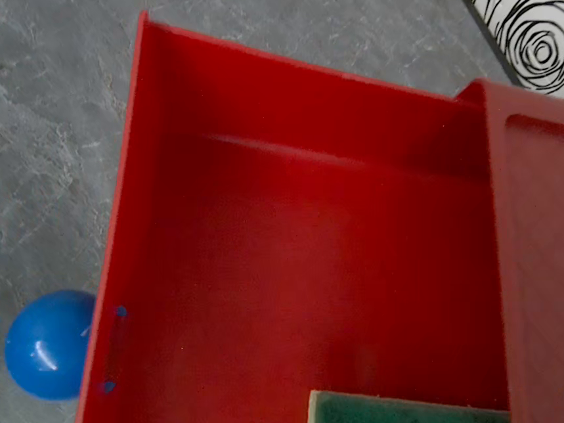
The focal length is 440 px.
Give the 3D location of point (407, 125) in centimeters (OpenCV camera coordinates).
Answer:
(5.1, -3.2, 17.6)

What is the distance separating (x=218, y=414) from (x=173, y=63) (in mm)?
120

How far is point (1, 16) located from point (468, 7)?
0.457 m

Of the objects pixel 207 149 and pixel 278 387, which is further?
pixel 207 149

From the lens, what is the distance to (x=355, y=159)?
0.205 m

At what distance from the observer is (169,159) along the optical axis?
0.191 m

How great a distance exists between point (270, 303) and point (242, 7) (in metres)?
0.304

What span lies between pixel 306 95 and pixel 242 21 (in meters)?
0.265

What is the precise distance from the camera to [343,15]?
16.95 inches

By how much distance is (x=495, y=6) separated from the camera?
49.1cm

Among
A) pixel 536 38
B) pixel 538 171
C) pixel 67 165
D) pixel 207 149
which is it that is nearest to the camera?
pixel 538 171

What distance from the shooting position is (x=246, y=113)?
0.181 m

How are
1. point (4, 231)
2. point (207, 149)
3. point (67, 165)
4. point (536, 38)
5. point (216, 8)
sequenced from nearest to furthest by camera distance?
point (207, 149) → point (4, 231) → point (67, 165) → point (216, 8) → point (536, 38)

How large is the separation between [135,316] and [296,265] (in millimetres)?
66

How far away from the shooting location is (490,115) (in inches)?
5.76

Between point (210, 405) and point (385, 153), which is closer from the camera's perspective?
point (210, 405)

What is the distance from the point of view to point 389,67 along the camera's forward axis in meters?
0.427

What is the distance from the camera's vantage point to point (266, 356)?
0.575 ft

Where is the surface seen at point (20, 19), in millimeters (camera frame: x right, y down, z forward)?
(-195, -134, 354)

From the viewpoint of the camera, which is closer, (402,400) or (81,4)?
(402,400)

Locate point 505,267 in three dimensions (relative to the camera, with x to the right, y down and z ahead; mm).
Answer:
(69, 16, 130)

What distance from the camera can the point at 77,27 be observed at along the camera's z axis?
363 mm
